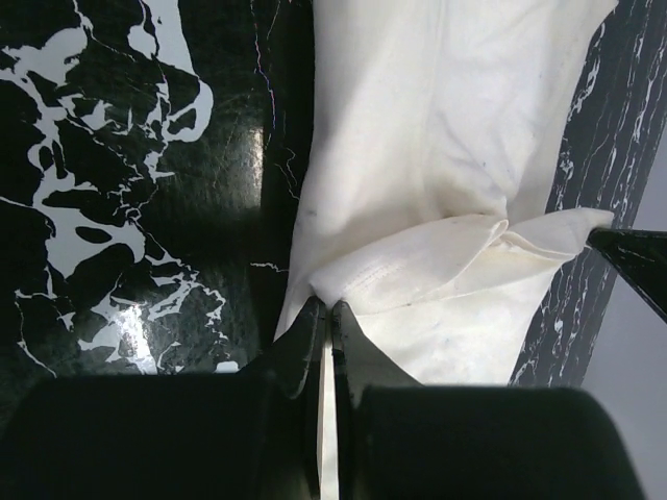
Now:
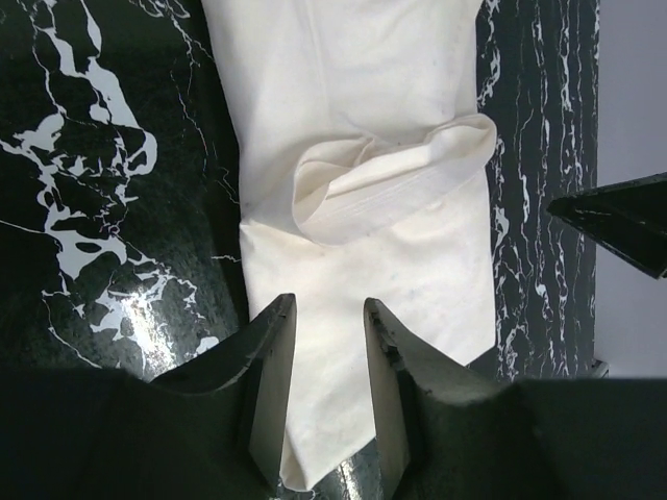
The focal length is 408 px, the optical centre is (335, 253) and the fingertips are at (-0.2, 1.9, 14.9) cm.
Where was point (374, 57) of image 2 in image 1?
[488, 52]
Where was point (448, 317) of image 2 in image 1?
[472, 369]
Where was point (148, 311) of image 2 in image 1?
[159, 327]
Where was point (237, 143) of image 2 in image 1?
[312, 122]
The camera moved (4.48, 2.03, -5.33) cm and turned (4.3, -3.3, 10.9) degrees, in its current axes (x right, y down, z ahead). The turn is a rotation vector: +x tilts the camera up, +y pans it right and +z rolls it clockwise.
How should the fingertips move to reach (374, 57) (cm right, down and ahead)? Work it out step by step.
Match in image 1: (488, 52)
Lens distortion: small
Corrected for the turn = (488, 52) rotated by (-4.3, 3.3, -10.9) degrees = (471, 58)
Parallax in x = 471 - 374 = 97 px
Pixels from centre = 471 - 335 = 136 px
Depth = (focal length · move right - pixels from centre · move ahead) / parallax = (408 · 4.48 - 136 · (-5.33)) / 97 = (1827.84 - (-724.88)) / 97 = 2552.72 / 97 = 26.3 cm
Right of the camera = (x - centre x) · depth / focal length = (374 - 335) · 26.3 / 408 = 2.5 cm
Down from the camera = (y - centre y) · depth / focal length = (57 - 253) · 26.3 / 408 = -12.6 cm
Offset = (right, down, depth) - fingertips = (2.5, -12.6, 26.3) - (-0.2, 1.9, 14.9) = (2.7, -14.5, 11.4) cm
Between the fingers? no
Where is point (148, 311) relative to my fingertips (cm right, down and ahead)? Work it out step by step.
Match in image 1: (159, 327)
Lens distortion: small
Corrected for the turn = (159, 327) rotated by (-4.3, 3.3, -10.9) degrees = (203, 387)
Parallax in y = 387 - 311 = 76 px
Pixels from centre = 387 - 253 = 134 px
Depth = (focal length · move down - pixels from centre · move ahead) / parallax = (408 · 2.03 - 134 · (-5.33)) / 76 = (828.24 - (-714.22)) / 76 = 1542.46 / 76 = 20.3 cm
Right of the camera = (x - centre x) · depth / focal length = (148 - 335) · 20.3 / 408 = -9.3 cm
Down from the camera = (y - centre y) · depth / focal length = (311 - 253) · 20.3 / 408 = 2.9 cm
Offset = (right, down, depth) - fingertips = (-9.3, 2.9, 20.3) - (-0.2, 1.9, 14.9) = (-9.1, 1.0, 5.4) cm
Between the fingers? no
